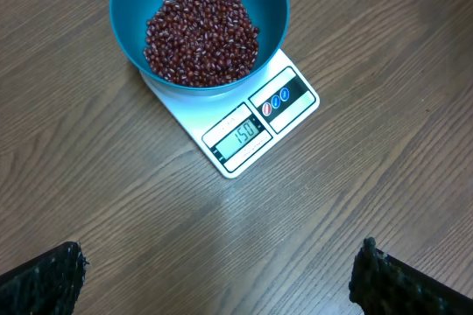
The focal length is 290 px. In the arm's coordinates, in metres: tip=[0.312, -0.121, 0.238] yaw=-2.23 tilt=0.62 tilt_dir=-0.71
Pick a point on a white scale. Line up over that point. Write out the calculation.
White scale: at (237, 121)
Spot straight below the gripper: (213, 219)
Gap right in the image: about 0.026 m
Gap up in the image: about 0.115 m
Image right, in the arm's axes = (cos(yaw), sin(yaw)) = (cos(-2.23), sin(-2.23)) = (-0.612, -0.790)
Image up, in the arm's axes = (-sin(yaw), cos(yaw)) = (0.790, -0.612)
Move = gap right * image right + gap up * image up = 0.026 * (-0.612, -0.790) + 0.115 * (0.790, -0.612) = (0.075, -0.091) m
Target = tip + move = (0.312, -0.121) + (0.075, -0.091) = (0.387, -0.212) m
Distance to move = sqrt(0.075^2 + (-0.091)^2) = 0.118 m
Lined up to begin with (within 0.02 m)? 0.118 >= 0.02, so no
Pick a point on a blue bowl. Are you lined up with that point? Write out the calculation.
Blue bowl: at (132, 12)
Spot straight below the gripper: (213, 219)
Gap right in the image: about -0.089 m
Gap up in the image: about 0.212 m
Image right, in the arm's axes = (cos(yaw), sin(yaw)) = (cos(-2.23), sin(-2.23)) = (-0.612, -0.790)
Image up, in the arm's axes = (-sin(yaw), cos(yaw)) = (0.790, -0.612)
Move = gap right * image right + gap up * image up = -0.089 * (-0.612, -0.790) + 0.212 * (0.790, -0.612) = (0.222, -0.059) m
Target = tip + move = (0.312, -0.121) + (0.222, -0.059) = (0.534, -0.180) m
Distance to move = sqrt(0.222^2 + (-0.059)^2) = 0.230 m
Lined up (within 0.02 m)? 0.230 >= 0.02, so no
